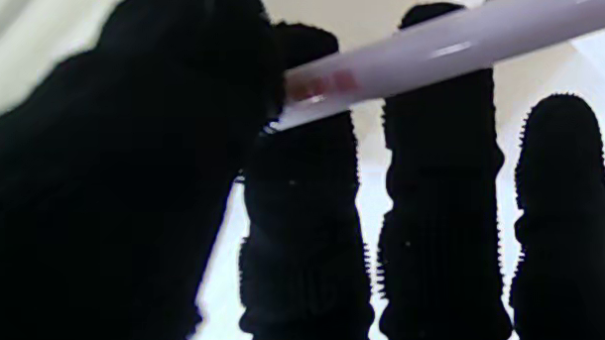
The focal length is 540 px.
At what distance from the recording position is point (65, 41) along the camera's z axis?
0.595 meters

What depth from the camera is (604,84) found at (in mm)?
415

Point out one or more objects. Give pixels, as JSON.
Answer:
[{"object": "handle", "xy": [507, 25]}]

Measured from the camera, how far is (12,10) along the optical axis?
0.617 metres

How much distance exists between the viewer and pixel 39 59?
1.977 feet

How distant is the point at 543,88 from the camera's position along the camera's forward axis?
0.432 meters

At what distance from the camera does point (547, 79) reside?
431mm
